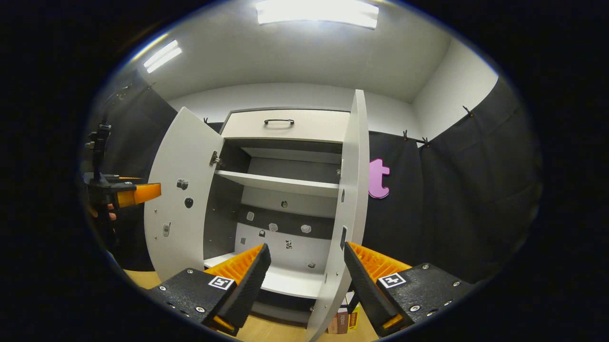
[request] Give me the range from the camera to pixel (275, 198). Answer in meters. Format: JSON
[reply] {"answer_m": 0.742}
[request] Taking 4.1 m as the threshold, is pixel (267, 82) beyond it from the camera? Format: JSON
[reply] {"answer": false}
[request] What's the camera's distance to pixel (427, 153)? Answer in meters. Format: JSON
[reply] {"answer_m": 0.827}
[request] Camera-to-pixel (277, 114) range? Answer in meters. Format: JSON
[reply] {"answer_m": 0.572}
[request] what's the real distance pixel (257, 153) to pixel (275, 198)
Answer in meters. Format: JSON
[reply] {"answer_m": 0.272}
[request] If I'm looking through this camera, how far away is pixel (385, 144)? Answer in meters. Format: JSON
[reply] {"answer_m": 0.895}
